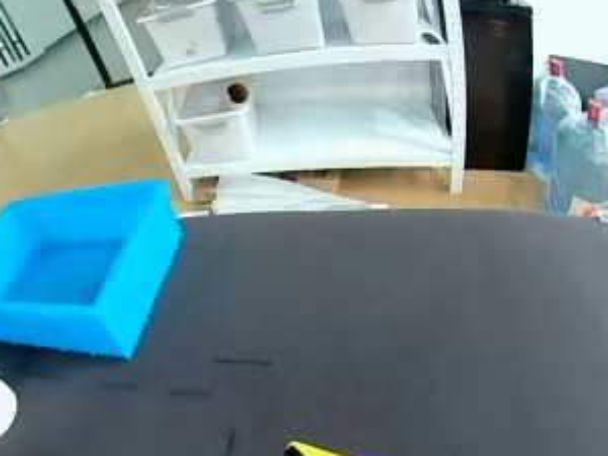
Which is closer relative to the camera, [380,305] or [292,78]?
[380,305]

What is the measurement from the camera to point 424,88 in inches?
69.74

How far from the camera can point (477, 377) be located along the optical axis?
0.29m

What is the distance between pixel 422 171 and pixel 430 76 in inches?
16.79

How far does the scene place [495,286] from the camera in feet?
1.15

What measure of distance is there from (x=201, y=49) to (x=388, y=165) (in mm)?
771

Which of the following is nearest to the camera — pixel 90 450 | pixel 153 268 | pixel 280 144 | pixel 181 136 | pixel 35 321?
pixel 90 450

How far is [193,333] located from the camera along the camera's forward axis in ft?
1.12

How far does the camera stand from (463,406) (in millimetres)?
273

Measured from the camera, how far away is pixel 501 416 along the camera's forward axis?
0.26 meters

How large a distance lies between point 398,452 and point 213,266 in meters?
0.24

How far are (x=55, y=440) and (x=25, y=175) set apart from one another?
274.8 centimetres

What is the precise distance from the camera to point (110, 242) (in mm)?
448

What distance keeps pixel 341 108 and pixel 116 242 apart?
5.128 ft

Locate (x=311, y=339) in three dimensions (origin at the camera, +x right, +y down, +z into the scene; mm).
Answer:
(7, 85, 329)

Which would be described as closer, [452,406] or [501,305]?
[452,406]

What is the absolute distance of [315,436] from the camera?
267 millimetres

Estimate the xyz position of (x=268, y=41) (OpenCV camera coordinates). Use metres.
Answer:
(-0.072, -0.613, 1.328)

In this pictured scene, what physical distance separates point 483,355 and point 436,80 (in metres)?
1.65

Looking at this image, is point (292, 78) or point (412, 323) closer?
point (412, 323)

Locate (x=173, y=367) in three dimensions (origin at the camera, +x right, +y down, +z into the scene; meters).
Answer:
(-0.102, 0.112, 0.318)

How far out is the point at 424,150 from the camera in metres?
1.57

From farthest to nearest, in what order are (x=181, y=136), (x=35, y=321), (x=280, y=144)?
(x=181, y=136), (x=280, y=144), (x=35, y=321)
